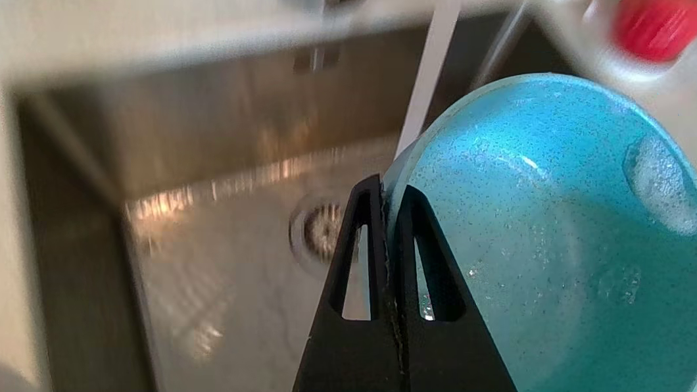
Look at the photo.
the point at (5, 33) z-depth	32.5 centimetres
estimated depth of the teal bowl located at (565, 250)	16.1 centimetres
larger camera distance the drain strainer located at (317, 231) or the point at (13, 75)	the drain strainer located at (317, 231)
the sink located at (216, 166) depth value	50.2 centimetres
